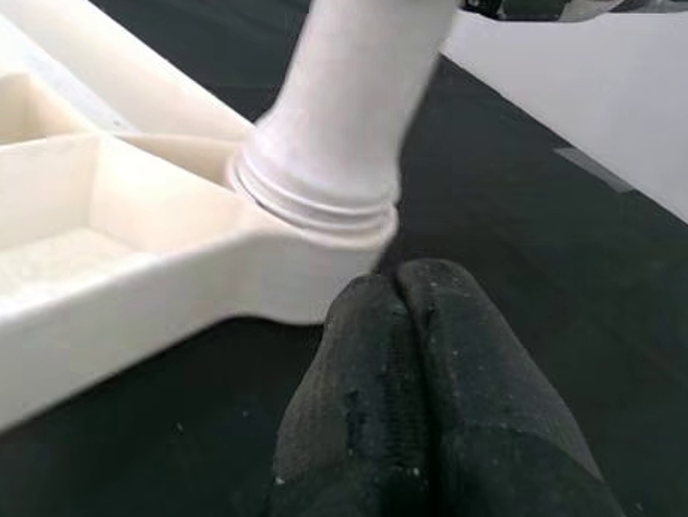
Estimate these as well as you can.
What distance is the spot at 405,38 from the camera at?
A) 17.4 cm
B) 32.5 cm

A)

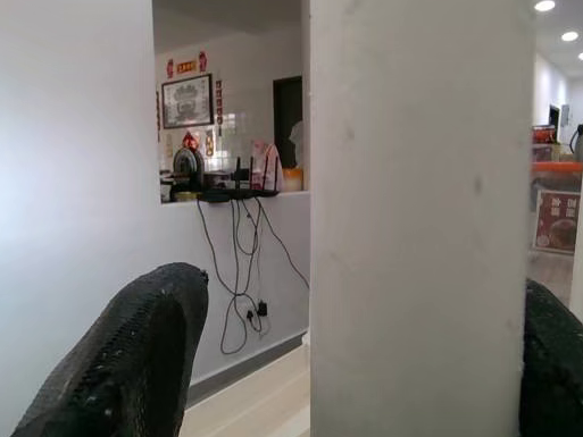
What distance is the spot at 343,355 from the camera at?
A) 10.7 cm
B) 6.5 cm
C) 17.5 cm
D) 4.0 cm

B)

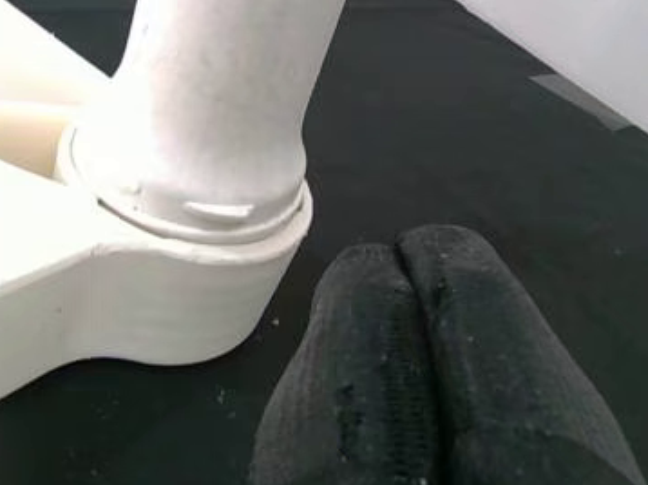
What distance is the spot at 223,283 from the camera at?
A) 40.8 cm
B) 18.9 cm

B)

